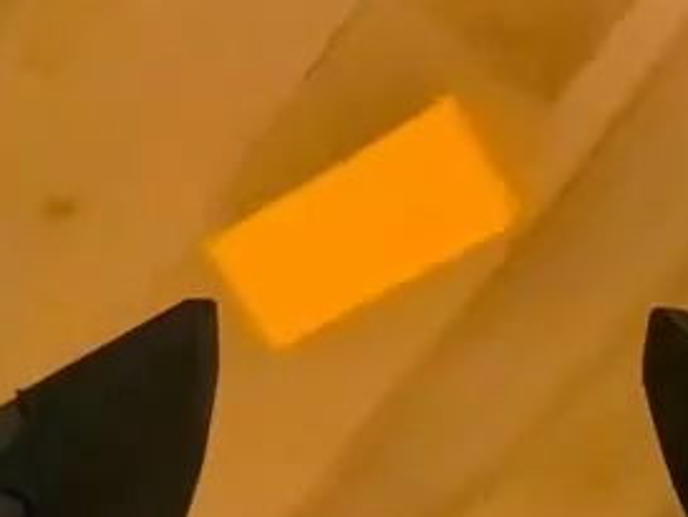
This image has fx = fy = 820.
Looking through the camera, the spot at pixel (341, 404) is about 8.0 in away.
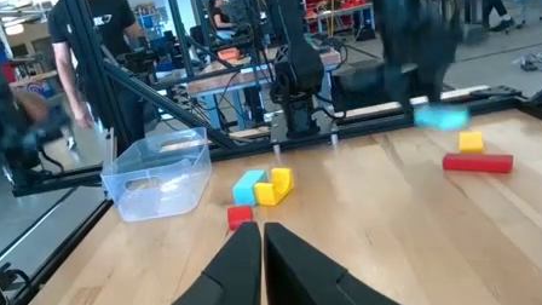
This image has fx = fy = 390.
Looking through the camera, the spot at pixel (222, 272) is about 2.8 in away.
